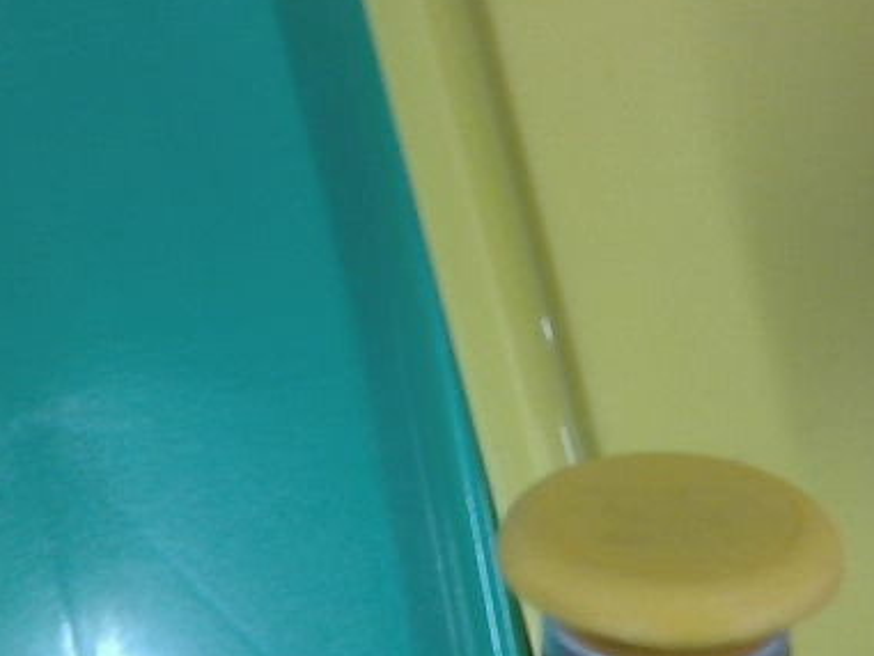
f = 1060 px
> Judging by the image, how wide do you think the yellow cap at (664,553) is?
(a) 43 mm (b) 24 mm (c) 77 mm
a
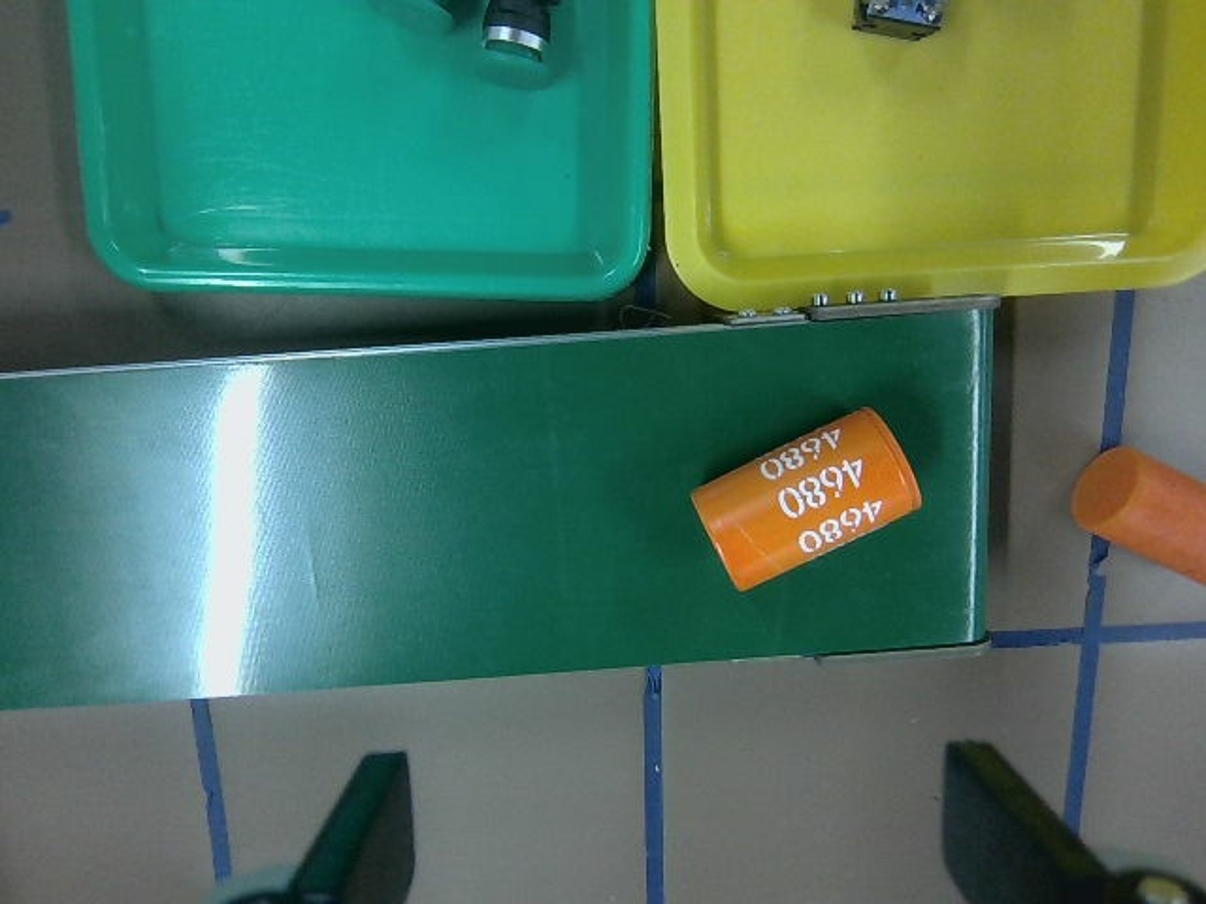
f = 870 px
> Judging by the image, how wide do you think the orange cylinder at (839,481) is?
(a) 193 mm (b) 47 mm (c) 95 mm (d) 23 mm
b
